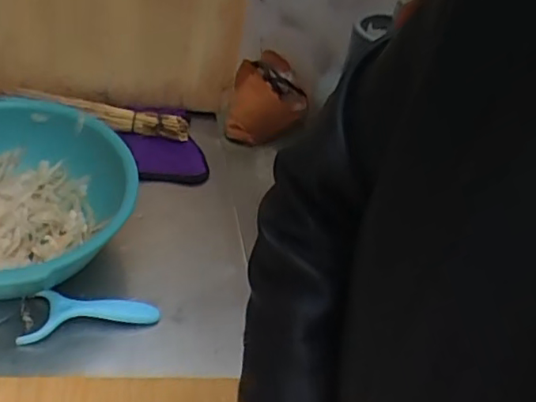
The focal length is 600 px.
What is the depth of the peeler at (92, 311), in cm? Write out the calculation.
Opposite edges: (15, 339), (160, 314)
Actual size ≈ 15.4 cm
Size in the image = sqrt((160 - 15)^2 + (339 - 314)^2) = 147 px
Depth = focal length * actual size / size in the image = 600 * 15.4 / 147 = 62.9 cm
